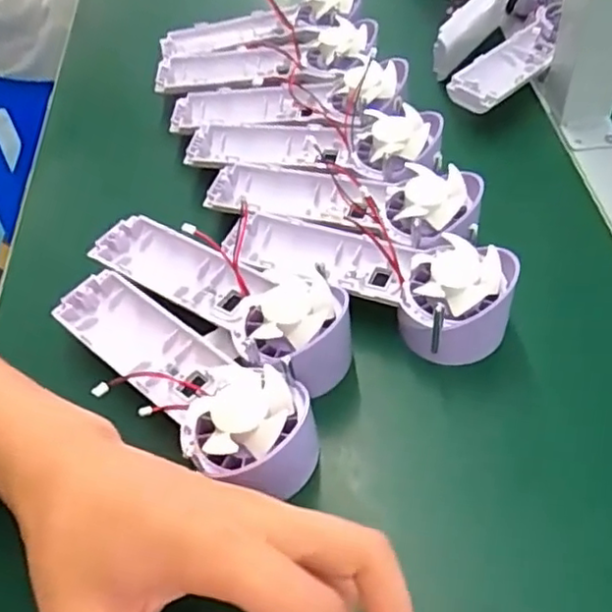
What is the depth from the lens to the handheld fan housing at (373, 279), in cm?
37.7
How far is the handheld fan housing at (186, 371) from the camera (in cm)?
34.5
